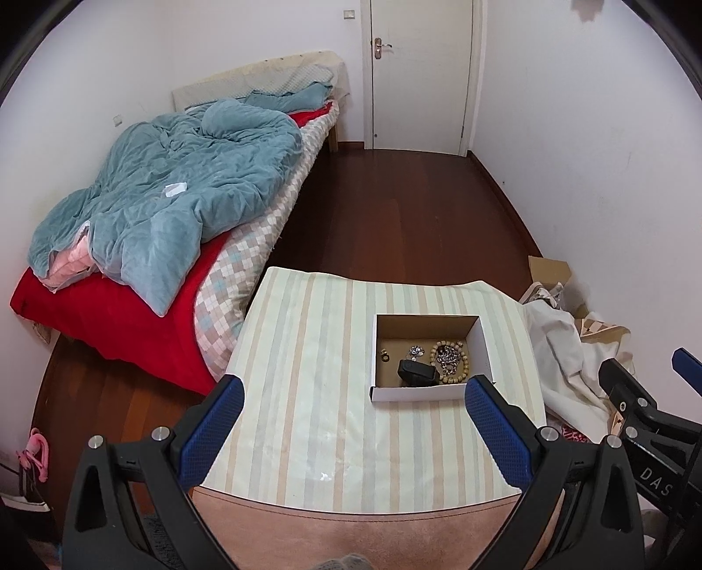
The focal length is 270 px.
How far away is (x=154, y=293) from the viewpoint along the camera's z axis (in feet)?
1.40

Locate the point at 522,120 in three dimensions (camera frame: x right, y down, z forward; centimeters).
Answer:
(99.7, -104.3, 109.2)

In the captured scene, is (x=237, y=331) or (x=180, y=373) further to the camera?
(x=180, y=373)

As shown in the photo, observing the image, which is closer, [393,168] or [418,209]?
[418,209]

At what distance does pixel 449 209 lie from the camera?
4.969 feet

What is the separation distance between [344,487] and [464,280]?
3.436 ft

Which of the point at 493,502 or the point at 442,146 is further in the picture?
the point at 442,146

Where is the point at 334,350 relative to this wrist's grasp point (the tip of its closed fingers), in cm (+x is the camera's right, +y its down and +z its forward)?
(-3.2, 5.7, 32.8)

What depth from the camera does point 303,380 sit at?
0.42 m

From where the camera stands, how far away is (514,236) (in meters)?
1.37

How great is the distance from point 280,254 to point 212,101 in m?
1.78

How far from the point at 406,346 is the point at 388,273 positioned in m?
0.75

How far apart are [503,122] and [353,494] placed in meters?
2.05

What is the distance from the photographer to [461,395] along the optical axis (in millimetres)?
378

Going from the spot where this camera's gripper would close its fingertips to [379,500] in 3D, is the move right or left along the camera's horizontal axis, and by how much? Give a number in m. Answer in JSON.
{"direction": "right", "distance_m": 0.037}

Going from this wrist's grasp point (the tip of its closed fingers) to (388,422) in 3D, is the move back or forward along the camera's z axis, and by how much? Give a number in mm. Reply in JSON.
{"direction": "forward", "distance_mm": 247}

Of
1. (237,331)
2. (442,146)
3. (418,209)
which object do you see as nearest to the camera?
(237,331)

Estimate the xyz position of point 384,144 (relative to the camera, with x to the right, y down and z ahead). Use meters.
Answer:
(0.273, -1.360, 2.110)

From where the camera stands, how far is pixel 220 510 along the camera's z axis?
27.6 cm

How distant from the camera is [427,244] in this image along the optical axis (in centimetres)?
130.3

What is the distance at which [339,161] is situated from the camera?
1965 mm

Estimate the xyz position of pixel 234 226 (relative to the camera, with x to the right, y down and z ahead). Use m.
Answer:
(-0.298, -0.181, 0.615)

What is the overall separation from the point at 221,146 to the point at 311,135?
461 mm

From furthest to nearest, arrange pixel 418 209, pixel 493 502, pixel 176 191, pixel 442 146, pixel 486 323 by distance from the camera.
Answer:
pixel 442 146 → pixel 418 209 → pixel 176 191 → pixel 486 323 → pixel 493 502

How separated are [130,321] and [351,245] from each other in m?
1.02

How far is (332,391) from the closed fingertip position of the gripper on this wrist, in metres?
0.31

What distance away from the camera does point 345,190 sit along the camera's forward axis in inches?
64.75
